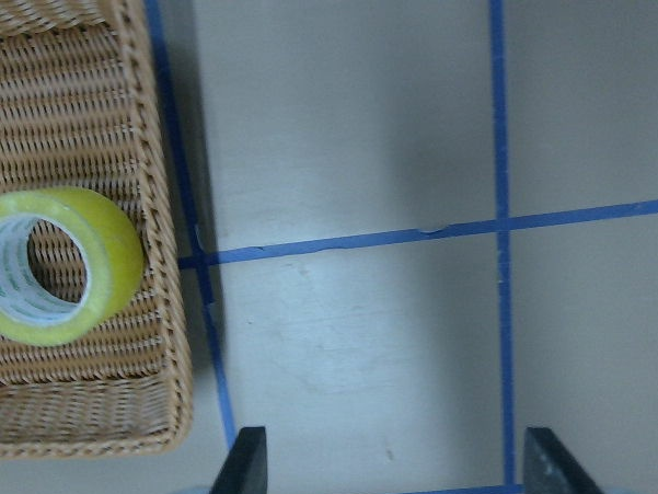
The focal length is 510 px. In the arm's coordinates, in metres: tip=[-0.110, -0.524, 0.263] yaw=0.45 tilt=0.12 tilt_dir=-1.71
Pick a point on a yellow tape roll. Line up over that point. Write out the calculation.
Yellow tape roll: at (35, 318)
Where the gripper would land: (389, 269)
Gap right in the picture ≈ -0.266 m
Gap up in the picture ≈ -0.025 m
Picture right, in the arm's axes = (cos(yaw), sin(yaw)) = (cos(0.45), sin(0.45)) = (0.900, 0.435)
Picture up, in the arm's axes = (-sin(yaw), cos(yaw)) = (-0.435, 0.900)
Move = gap right * picture right + gap up * picture up = -0.266 * (0.900, 0.435) + (-0.025) * (-0.435, 0.900) = (-0.229, -0.138) m
Target = tip + move = (-0.110, -0.524) + (-0.229, -0.138) = (-0.339, -0.662) m
Length of the move = sqrt((-0.229)^2 + (-0.138)^2) = 0.267 m
Lined up before the move (within 0.02 m)? 0.267 >= 0.02, so no
